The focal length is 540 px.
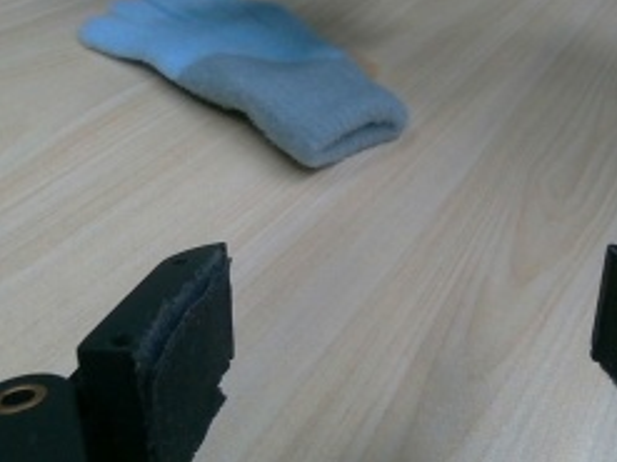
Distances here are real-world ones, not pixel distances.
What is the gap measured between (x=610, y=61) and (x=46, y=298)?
0.293 metres

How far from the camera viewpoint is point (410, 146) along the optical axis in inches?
8.42

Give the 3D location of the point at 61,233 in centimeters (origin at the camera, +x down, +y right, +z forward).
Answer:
(0.1, -7.2, 16.7)

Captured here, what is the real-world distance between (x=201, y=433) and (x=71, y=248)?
0.097 m

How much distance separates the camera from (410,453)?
132 millimetres

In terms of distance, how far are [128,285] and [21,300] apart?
0.087 ft

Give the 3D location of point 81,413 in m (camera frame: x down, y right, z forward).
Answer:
(0.022, -0.027, 0.067)

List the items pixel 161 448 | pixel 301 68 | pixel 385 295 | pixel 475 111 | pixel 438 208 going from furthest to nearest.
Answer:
pixel 475 111
pixel 301 68
pixel 438 208
pixel 385 295
pixel 161 448

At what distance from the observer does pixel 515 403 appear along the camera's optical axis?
0.472 ft

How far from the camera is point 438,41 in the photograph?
27.2 cm

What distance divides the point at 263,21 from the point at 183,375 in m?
0.200

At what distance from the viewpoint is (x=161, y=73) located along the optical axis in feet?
0.735

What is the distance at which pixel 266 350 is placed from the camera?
0.148m

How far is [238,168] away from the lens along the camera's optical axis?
0.636 feet

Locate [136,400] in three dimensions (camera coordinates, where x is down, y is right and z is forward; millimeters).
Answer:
(21, -21, 68)

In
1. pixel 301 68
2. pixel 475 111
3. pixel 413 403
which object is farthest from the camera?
pixel 475 111

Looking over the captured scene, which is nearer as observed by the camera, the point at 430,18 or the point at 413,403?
the point at 413,403

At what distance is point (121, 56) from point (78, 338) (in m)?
0.127

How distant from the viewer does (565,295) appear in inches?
6.74

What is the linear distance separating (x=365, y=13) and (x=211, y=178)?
146 millimetres

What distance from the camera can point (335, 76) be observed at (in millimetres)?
211

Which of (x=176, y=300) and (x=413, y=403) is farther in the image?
(x=413, y=403)

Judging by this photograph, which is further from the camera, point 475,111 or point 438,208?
point 475,111
